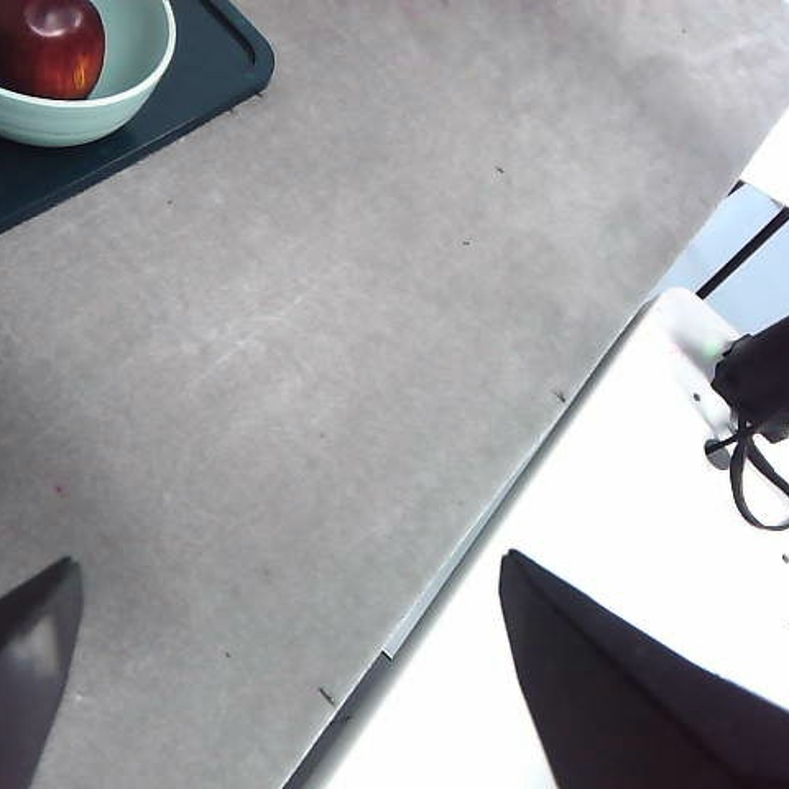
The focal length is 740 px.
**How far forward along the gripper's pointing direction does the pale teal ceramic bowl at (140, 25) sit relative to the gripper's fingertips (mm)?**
304 mm ahead.

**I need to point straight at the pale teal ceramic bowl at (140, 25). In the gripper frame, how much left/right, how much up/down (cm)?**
Go 7.6 cm left and 11.2 cm up.

